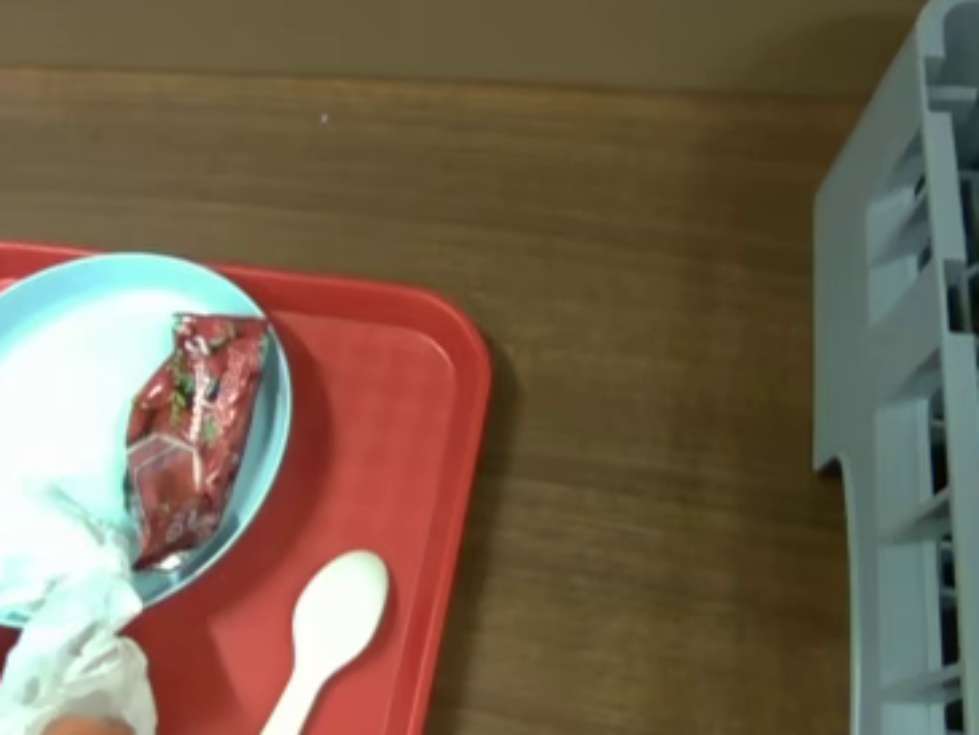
Question: To slide the red wrapper away from the centre of the photo, which side of it should you push on, right or left?
Answer: Right

Question: Which border of the image, left or right, is farther from the red wrapper?
Answer: Right

